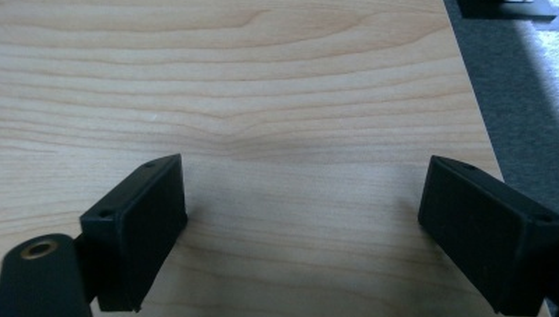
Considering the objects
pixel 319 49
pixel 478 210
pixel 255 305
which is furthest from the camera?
pixel 319 49

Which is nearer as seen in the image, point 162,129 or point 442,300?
point 442,300

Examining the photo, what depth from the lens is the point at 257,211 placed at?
4.14 inches

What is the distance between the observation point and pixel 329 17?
150 mm

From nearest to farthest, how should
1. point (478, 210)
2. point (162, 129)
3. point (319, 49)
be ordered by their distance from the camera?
point (478, 210) → point (162, 129) → point (319, 49)

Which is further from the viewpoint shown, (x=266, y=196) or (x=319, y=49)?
(x=319, y=49)

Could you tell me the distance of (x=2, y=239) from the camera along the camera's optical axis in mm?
98

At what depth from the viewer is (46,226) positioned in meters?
0.100

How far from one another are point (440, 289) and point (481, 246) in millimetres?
31

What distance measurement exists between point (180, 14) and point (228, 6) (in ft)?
0.080

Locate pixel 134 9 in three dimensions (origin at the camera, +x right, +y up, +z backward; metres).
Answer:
(-0.074, 0.077, -0.153)

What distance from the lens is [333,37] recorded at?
0.472 ft

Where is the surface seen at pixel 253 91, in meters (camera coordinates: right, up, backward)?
(-0.011, 0.028, -0.129)

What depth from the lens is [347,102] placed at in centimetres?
12.6

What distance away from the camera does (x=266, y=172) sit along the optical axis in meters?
0.112

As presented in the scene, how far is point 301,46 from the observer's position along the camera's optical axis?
0.462 feet

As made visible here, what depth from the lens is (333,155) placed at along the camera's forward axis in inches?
4.54

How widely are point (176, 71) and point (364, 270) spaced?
11.0 centimetres

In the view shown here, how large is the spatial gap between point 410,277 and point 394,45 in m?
0.102

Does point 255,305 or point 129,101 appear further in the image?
point 129,101

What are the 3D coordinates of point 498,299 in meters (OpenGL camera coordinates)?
(0.047, -0.031, -0.066)

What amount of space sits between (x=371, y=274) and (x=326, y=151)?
45mm

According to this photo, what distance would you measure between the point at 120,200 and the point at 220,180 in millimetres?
49
